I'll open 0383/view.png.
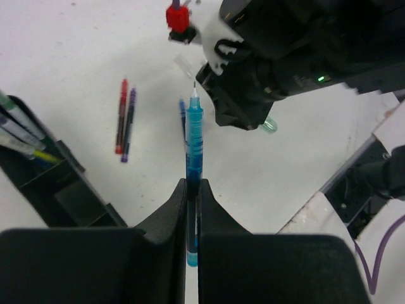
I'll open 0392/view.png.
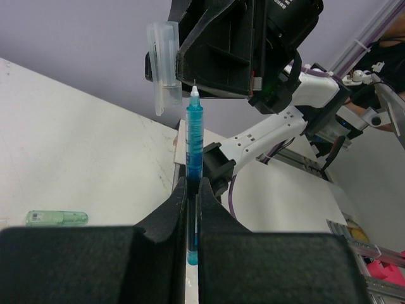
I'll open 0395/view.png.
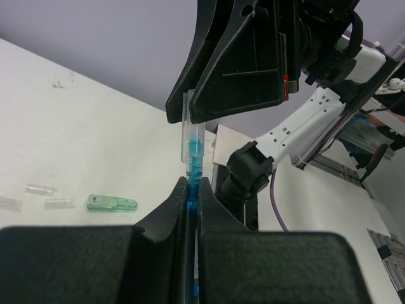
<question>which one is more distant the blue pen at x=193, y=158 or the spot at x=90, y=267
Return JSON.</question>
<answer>{"answer": "blue pen at x=193, y=158"}</answer>
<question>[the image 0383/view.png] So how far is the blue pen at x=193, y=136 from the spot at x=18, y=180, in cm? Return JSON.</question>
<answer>{"answer_cm": 21.5}</answer>
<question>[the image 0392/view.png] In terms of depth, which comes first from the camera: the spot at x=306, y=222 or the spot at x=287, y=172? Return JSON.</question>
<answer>{"answer": "spot at x=306, y=222"}</answer>
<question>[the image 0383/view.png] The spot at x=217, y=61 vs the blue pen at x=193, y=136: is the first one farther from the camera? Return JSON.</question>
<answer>{"answer": true}</answer>
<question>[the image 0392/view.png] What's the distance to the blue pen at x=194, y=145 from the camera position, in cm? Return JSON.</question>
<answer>{"answer_cm": 13.2}</answer>
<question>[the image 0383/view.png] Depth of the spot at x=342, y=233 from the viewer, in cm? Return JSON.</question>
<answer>{"answer_cm": 46.5}</answer>
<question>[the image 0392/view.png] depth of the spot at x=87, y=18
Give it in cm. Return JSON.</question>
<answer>{"answer_cm": 58.4}</answer>
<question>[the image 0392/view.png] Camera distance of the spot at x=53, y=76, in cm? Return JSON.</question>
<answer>{"answer_cm": 66.7}</answer>
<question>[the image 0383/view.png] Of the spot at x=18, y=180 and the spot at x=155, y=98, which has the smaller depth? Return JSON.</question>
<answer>{"answer": "spot at x=18, y=180"}</answer>
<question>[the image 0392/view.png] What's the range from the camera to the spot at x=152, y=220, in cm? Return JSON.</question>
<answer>{"answer_cm": 8.8}</answer>
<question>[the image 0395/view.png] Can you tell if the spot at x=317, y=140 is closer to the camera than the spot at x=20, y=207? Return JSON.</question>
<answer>{"answer": false}</answer>
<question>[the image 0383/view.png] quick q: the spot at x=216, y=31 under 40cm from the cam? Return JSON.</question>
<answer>{"answer": true}</answer>
